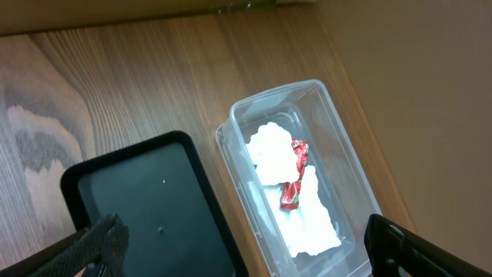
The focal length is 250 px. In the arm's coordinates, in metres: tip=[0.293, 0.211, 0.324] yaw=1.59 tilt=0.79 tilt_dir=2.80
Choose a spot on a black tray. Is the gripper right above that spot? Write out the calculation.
Black tray: at (144, 183)
Where the gripper would land: (175, 211)
Gap right in the picture ≈ -0.051 m
Gap up in the picture ≈ 0.042 m
Picture right, in the arm's axes = (cos(yaw), sin(yaw)) = (cos(1.59), sin(1.59)) = (-0.019, 1.000)
Picture up, in the arm's axes = (-sin(yaw), cos(yaw)) = (-1.000, -0.019)
Move = gap right * picture right + gap up * picture up = -0.051 * (-0.019, 1.000) + 0.042 * (-1.000, -0.019) = (-0.041, -0.052) m
Goal = tip + move = (0.293, 0.211) + (-0.041, -0.052) = (0.252, 0.159) m
Distance to move = sqrt((-0.041)^2 + (-0.052)^2) = 0.066 m
Lined up (within 0.02 m)? 0.066 >= 0.02, so no
